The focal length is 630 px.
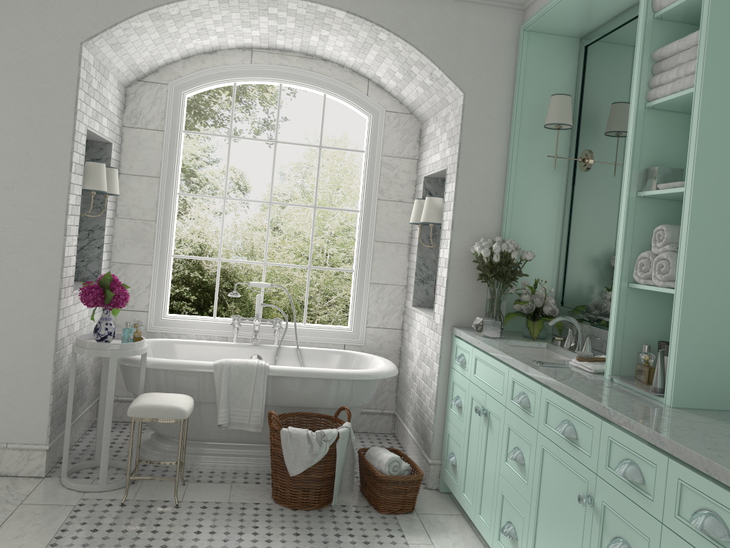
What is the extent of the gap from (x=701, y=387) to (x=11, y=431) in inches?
153

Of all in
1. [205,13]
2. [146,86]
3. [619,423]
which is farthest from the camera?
[146,86]

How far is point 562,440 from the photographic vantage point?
2690 millimetres

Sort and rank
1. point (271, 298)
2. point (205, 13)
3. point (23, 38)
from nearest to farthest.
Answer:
point (23, 38)
point (205, 13)
point (271, 298)

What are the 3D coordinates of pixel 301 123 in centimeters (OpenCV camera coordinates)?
(-105, -204, 1044)

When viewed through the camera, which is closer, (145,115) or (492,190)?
(492,190)

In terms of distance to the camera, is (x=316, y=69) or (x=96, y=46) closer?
(x=96, y=46)

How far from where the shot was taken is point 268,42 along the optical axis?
5156 millimetres

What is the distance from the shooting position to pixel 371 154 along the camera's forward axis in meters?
5.48

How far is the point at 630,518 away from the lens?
7.12 feet

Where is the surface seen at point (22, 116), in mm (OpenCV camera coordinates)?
(-2129, -812, 3926)

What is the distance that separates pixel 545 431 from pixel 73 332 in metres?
3.18

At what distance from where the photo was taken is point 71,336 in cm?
428

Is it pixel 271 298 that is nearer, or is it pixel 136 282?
pixel 136 282

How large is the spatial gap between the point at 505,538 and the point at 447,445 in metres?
1.09

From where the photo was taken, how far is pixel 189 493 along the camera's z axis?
156 inches

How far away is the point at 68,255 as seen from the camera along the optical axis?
406cm

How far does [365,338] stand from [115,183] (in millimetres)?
2390

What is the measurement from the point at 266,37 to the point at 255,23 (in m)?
0.33

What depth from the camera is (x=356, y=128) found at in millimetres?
10580

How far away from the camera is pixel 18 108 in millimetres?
3920

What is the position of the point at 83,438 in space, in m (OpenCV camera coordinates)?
(-2.13, 1.44, 4.76)

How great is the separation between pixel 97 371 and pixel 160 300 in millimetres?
728
